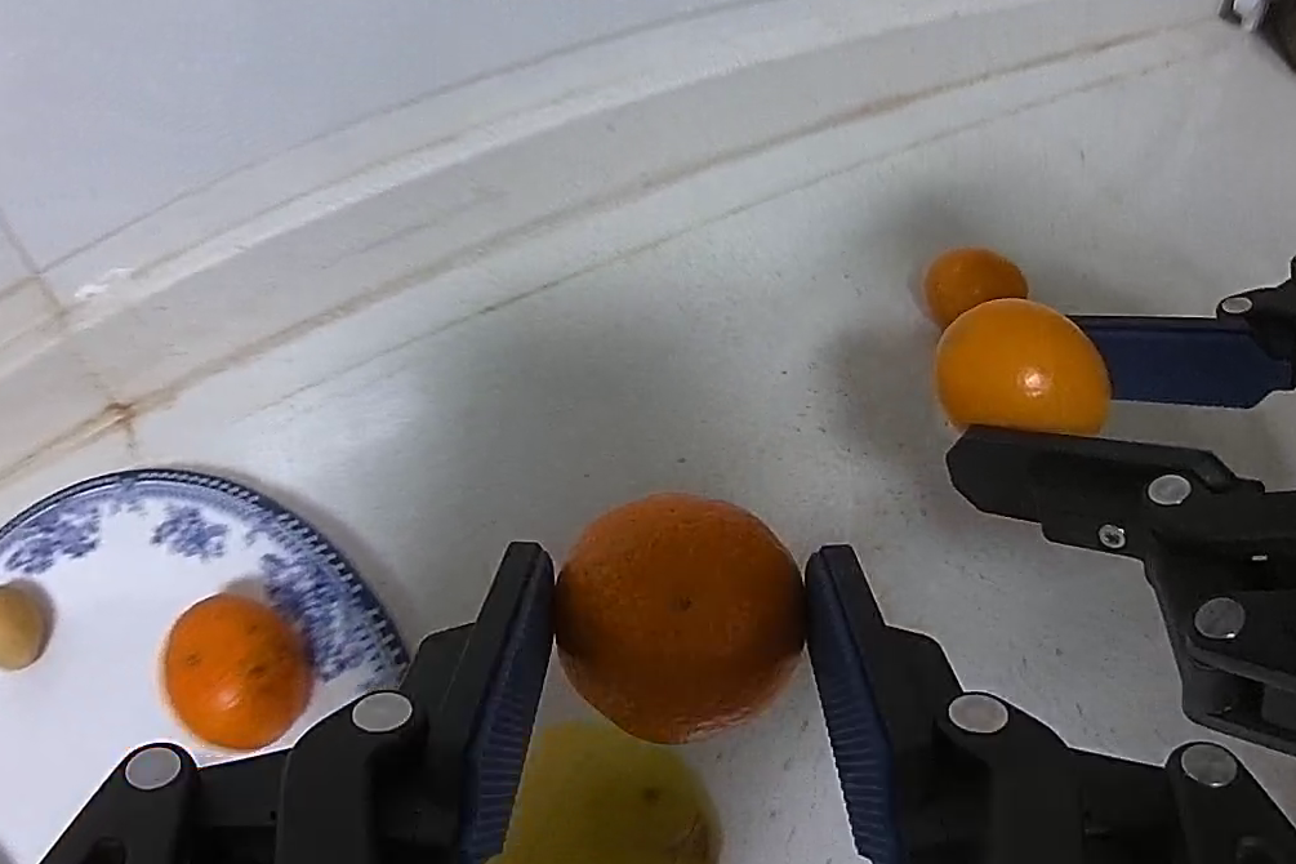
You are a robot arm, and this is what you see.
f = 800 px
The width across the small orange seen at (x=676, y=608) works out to 1.5 inches.
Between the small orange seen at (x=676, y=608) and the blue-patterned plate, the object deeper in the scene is the blue-patterned plate.
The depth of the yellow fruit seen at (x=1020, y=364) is 5.7 inches.
